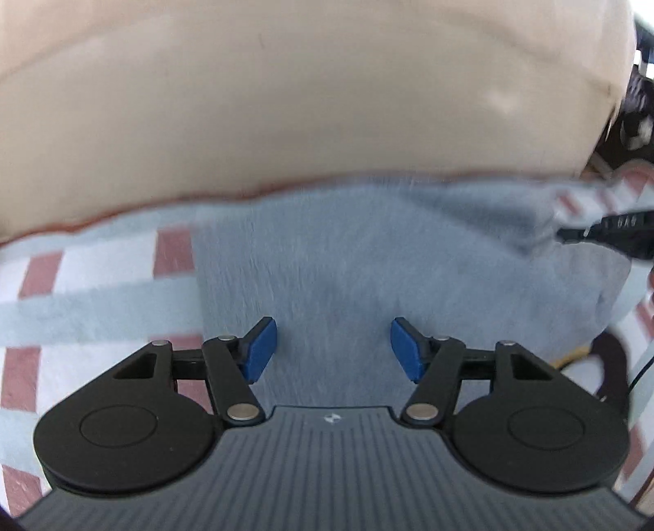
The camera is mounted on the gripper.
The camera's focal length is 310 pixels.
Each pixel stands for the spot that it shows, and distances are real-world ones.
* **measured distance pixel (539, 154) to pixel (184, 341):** 63.3 centimeters.
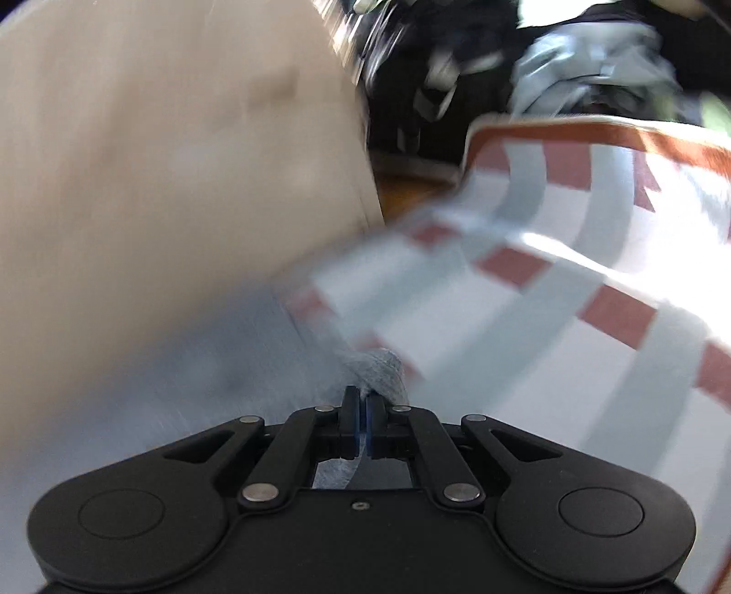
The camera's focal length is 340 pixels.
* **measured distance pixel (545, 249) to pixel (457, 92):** 24.8 centimeters.
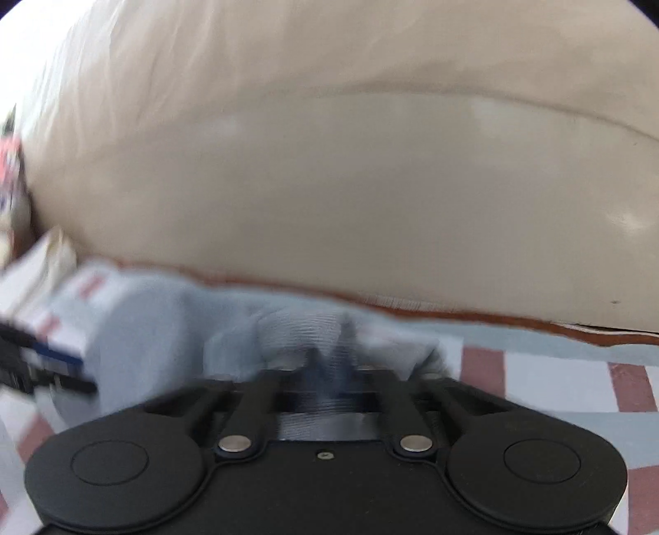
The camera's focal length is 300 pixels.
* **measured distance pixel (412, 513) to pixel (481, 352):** 27.6 centimeters.
